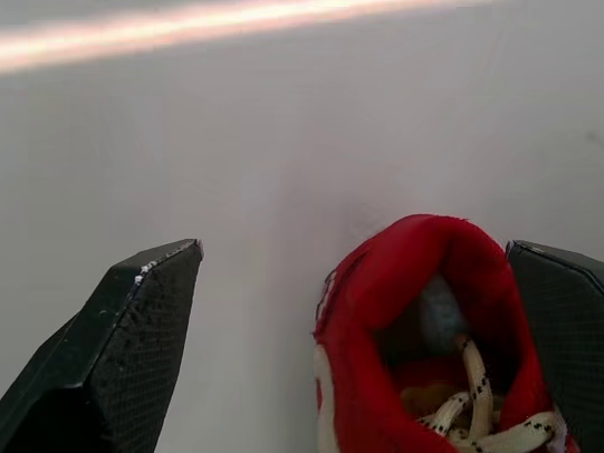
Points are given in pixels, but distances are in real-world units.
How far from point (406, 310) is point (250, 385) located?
1.91 inches

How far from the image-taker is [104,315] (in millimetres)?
65

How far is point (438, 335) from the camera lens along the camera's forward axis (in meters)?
0.120

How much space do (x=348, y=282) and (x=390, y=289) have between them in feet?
0.042

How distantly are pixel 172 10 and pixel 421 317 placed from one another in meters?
0.160

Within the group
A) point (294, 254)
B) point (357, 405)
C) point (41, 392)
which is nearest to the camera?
point (41, 392)

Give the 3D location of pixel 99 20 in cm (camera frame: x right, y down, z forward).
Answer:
(-8.3, -8.5, 18.0)

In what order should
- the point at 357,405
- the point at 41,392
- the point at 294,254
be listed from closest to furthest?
the point at 41,392 → the point at 357,405 → the point at 294,254

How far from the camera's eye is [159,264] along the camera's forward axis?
7.9 cm

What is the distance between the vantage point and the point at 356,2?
19.9cm

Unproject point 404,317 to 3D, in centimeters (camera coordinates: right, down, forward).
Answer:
(2.8, 2.5, 12.1)

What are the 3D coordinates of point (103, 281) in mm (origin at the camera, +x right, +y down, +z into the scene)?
(-33, 9, 73)

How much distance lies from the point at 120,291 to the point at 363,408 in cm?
6.3

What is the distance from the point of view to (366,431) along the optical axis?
102mm

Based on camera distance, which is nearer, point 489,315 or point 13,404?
point 13,404

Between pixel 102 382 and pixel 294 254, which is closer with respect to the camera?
pixel 102 382

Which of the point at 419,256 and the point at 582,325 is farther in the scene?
the point at 419,256

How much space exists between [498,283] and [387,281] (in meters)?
0.030

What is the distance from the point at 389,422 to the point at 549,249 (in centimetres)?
5.1

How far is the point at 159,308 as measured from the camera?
0.255 feet

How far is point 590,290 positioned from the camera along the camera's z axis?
71mm

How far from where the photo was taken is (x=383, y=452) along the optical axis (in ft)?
0.323

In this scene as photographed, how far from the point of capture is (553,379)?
0.082 meters
